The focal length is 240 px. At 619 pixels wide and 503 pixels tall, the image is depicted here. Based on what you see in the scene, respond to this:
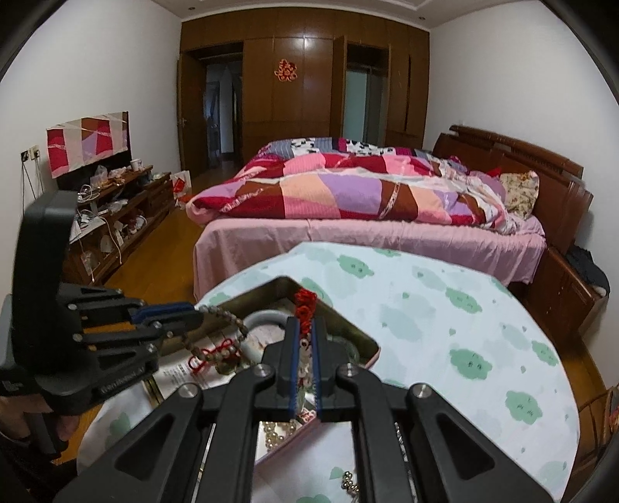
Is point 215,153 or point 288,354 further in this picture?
point 215,153

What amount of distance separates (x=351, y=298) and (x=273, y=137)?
123.55 inches

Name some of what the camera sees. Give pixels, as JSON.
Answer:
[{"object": "red-knot cord pendant", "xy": [305, 306]}]

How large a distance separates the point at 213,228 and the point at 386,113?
118.25 inches

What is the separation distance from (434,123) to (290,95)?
2.03 m

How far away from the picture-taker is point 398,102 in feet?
8.29

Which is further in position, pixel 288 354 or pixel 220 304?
pixel 220 304

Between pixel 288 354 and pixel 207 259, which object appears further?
pixel 207 259

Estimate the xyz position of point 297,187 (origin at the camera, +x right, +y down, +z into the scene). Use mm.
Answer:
(-18, -294, 885)

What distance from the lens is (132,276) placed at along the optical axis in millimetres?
1273

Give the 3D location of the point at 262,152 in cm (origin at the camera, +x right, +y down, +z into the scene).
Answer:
(-30.2, -86.0, 167.3)

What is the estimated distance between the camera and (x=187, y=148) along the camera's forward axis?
9.373 feet

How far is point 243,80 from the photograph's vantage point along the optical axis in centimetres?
236.0

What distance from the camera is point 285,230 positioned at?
840 mm

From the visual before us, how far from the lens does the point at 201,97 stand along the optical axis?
9.470 feet

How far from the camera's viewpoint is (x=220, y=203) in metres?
0.86

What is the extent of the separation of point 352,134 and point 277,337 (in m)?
4.04

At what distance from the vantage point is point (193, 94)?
8.568 feet
